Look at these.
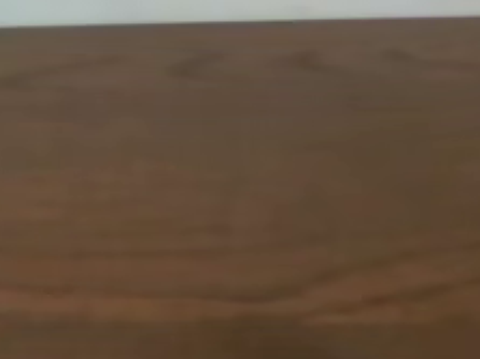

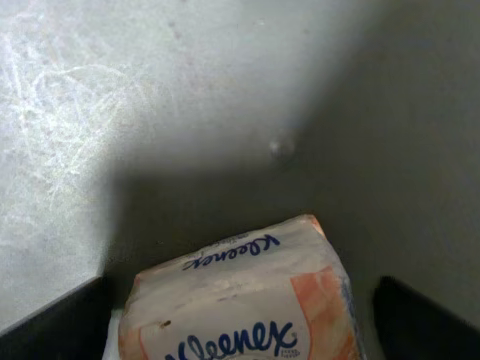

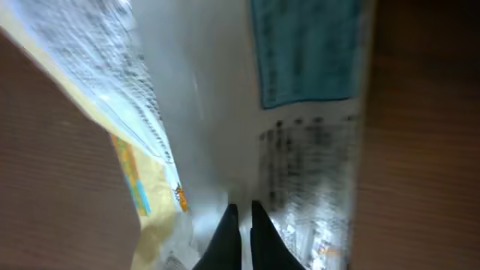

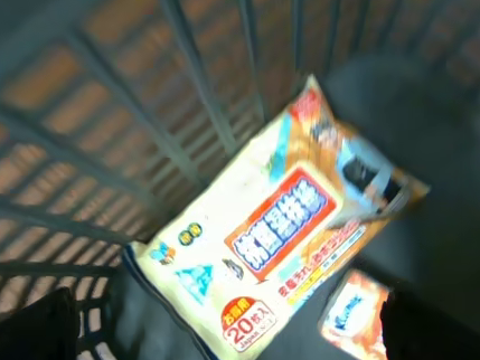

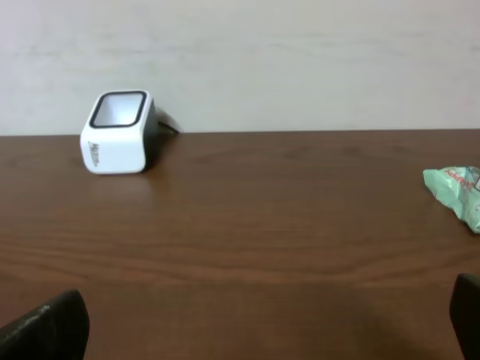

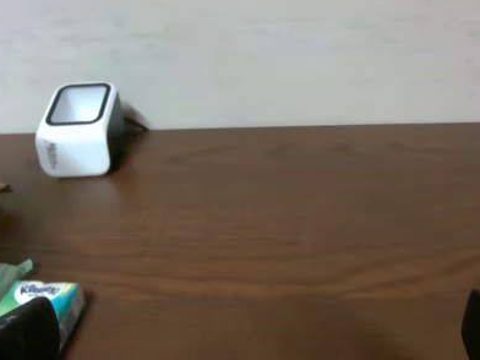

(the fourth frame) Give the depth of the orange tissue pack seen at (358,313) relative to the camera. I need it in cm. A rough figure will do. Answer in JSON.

{"answer_cm": 27}

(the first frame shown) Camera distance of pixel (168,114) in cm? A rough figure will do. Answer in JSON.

{"answer_cm": 47}

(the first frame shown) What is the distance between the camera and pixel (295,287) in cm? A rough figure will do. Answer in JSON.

{"answer_cm": 34}

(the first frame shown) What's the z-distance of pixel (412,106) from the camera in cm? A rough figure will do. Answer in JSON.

{"answer_cm": 48}

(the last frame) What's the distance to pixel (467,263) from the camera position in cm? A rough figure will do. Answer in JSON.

{"answer_cm": 33}

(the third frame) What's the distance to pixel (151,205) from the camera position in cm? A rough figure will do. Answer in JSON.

{"answer_cm": 15}

